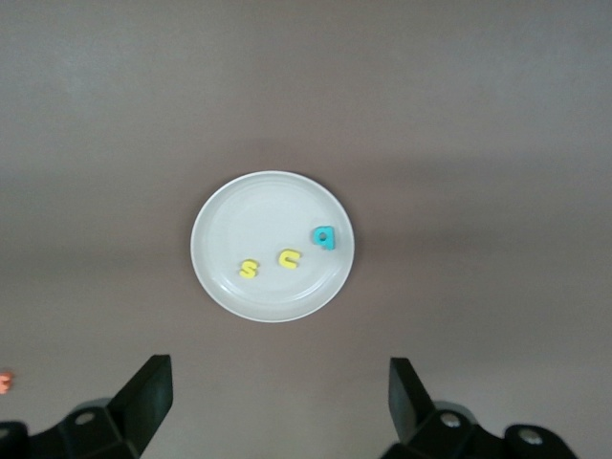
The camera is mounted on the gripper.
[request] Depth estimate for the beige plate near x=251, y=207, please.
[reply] 45.7 cm
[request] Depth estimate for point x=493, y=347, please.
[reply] 54.5 cm
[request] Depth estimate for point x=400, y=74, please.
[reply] 42.2 cm
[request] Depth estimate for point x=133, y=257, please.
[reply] 47.3 cm
